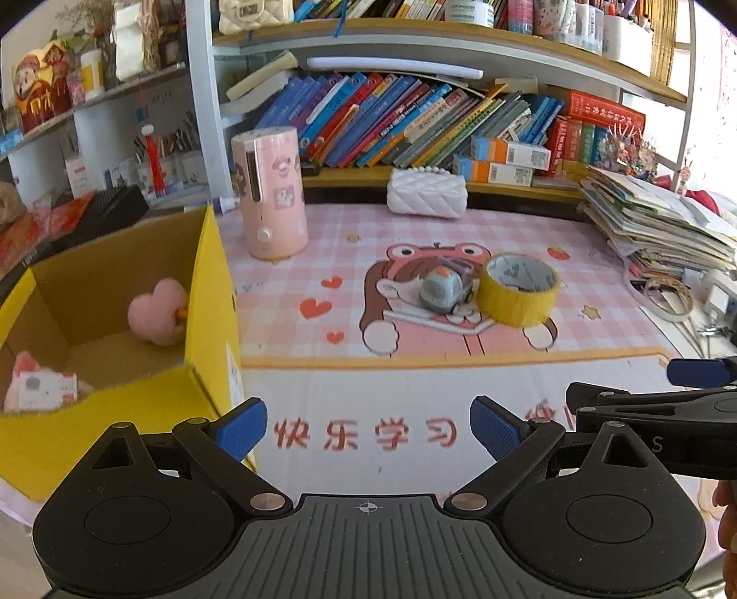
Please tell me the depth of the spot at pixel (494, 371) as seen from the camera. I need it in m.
Approx. 0.288 meters
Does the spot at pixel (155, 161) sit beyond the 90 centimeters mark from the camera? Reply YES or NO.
NO
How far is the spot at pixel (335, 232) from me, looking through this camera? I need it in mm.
Approx. 485 millimeters
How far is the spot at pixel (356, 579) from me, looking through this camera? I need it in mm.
Approx. 41 millimeters
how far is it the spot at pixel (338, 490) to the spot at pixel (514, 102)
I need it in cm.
Approx. 66.5 centimeters
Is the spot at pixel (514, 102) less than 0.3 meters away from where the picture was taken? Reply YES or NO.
NO
